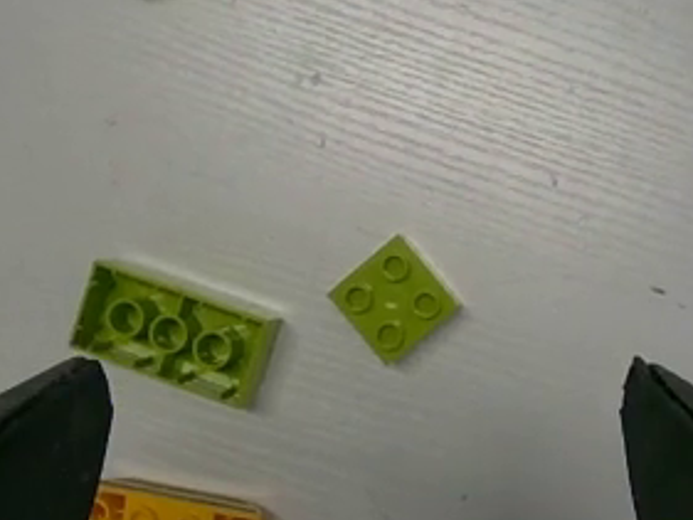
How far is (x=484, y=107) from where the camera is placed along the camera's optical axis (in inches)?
13.15

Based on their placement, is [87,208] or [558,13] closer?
[558,13]

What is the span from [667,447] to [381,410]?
21.9 cm

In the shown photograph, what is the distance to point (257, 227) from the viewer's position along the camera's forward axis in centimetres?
34.6

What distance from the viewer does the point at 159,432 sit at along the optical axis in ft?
1.156

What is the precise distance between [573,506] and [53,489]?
0.238m

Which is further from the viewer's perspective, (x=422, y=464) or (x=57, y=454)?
(x=422, y=464)

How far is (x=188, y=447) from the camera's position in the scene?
35.1 centimetres

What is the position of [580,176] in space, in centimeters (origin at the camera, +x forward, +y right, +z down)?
(32.9, 8.1, -2.9)

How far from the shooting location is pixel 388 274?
12.56 inches

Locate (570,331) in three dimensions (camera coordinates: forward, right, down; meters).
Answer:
(0.329, 0.078, 0.025)

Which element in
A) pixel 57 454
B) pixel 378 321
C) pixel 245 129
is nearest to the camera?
pixel 57 454

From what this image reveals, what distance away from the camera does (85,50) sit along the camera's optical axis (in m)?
0.356

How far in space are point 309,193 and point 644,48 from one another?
0.414 ft

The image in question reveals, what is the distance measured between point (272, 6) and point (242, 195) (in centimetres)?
6.8

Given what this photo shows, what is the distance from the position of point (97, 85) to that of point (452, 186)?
134 millimetres

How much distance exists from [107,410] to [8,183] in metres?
0.226

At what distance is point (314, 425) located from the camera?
34.3cm

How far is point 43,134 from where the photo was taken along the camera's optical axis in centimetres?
35.9

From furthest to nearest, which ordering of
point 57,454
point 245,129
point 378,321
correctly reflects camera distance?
1. point 245,129
2. point 378,321
3. point 57,454

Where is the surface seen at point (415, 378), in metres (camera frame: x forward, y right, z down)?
(0.338, 0.024, 0.041)

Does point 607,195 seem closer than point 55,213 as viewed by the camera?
Yes

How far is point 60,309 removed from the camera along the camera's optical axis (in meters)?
0.358
